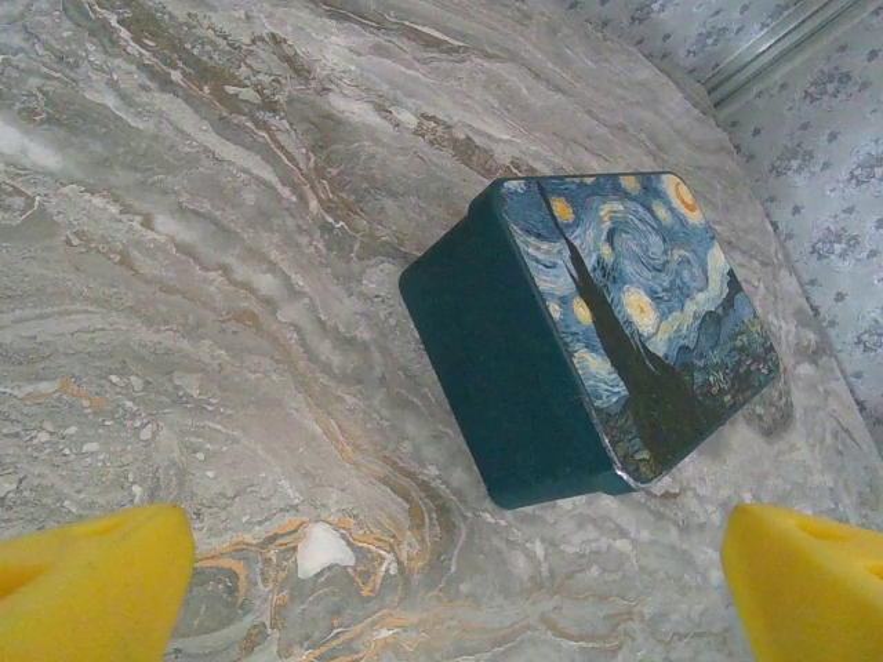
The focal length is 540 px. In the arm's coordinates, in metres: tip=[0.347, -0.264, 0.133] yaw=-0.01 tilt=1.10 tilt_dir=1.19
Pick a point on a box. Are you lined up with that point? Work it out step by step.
Box: pixel (607, 331)
Going straight down, the gripper lands at: (251, 586)
Offset right in the image ~ 0.100 m
Offset up in the image ~ 0.092 m
Image right, in the arm's axes = (cos(yaw), sin(yaw)) = (cos(-0.01), sin(-0.01)) = (1.000, -0.010)
Image up, in the arm's axes = (-sin(yaw), cos(yaw)) = (0.010, 1.000)
Move = offset right * image right + offset up * image up = 0.100 * (1.000, -0.010) + 0.092 * (0.010, 1.000) = (0.101, 0.091) m
New position = tip + move = (0.347, -0.264) + (0.101, 0.091) = (0.448, -0.173) m
Length of the move = sqrt(0.101**2 + 0.091**2) = 0.136 m
Lined up (within 0.02 m)? 0.136 >= 0.02, so no
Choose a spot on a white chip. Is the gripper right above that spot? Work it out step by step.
White chip: pixel (326, 549)
Going straight down, the gripper lands at: (251, 586)
Offset right in the image ~ 0.025 m
Offset up in the image ~ 0.014 m
Image right, in the arm's axes = (cos(yaw), sin(yaw)) = (cos(-0.01), sin(-0.01)) = (1.000, -0.010)
Image up, in the arm's axes = (-sin(yaw), cos(yaw)) = (0.010, 1.000)
Move = offset right * image right + offset up * image up = 0.025 * (1.000, -0.010) + 0.014 * (0.010, 1.000) = (0.025, 0.014) m
New position = tip + move = (0.347, -0.264) + (0.025, 0.014) = (0.372, -0.250) m
Length of the move = sqrt(0.025**2 + 0.014**2) = 0.029 m
Lined up (within 0.02 m)? 0.029 >= 0.02, so no
